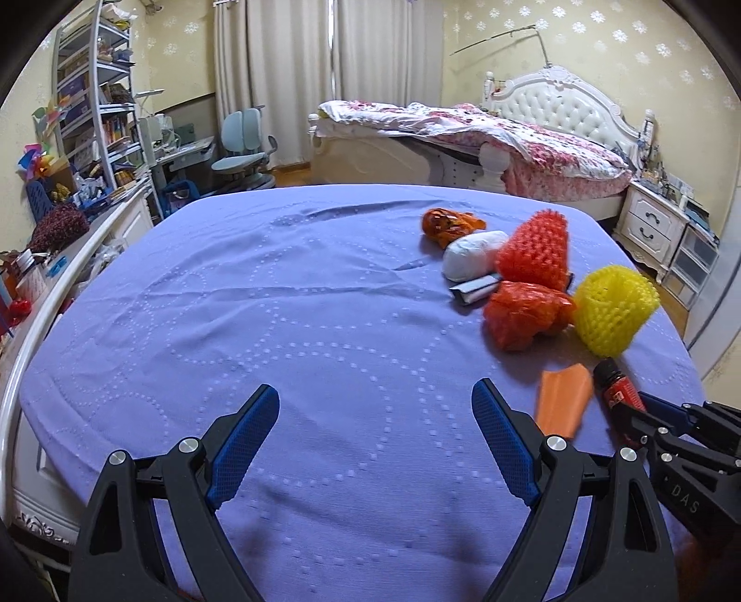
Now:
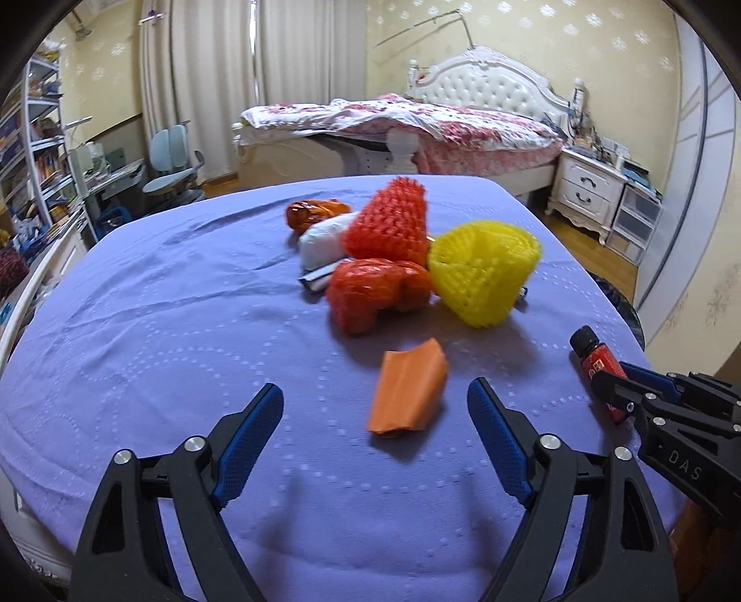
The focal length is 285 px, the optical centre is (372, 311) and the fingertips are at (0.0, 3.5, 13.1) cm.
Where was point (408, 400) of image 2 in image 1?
[565, 417]
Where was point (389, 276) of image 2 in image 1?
[554, 304]
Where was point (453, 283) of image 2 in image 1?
[598, 317]
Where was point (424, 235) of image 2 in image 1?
[567, 268]
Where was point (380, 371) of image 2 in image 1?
[540, 389]
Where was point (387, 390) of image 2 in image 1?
[546, 406]
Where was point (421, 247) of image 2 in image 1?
[566, 280]
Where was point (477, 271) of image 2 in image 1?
[618, 310]
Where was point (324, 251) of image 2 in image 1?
[474, 265]
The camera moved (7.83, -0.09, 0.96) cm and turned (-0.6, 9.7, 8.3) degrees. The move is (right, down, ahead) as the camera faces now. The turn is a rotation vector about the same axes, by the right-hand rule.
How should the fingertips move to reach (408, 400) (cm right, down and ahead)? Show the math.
Match in image 1: (565, 417)
Lens distortion: too large to triangulate
Depth ≈ 13.4 cm
Right of the camera ≈ 1.8 cm
Down from the camera ≈ 4.4 cm
Offset = (right, down, depth) - fingertips = (1.8, 4.4, 13.4) - (0.0, 3.5, 13.1) = (1.8, 0.9, 0.3) cm
Between the fingers? yes
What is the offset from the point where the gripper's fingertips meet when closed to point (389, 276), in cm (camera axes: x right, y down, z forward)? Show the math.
Match in image 1: (554, 304)
Lens distortion: too large to triangulate
Depth ≈ 17.1 cm
Right of the camera = (x - centre x) × depth / focal length = (389 - 372) × 17.1 / 285 = 1.0 cm
Down from the camera = (y - centre y) × depth / focal length = (276 - 311) × 17.1 / 285 = -2.1 cm
Offset = (right, down, depth) - fingertips = (1.0, -2.1, 17.1) - (0.0, 3.5, 13.1) = (1.0, -5.6, 4.0) cm
Between the fingers? no
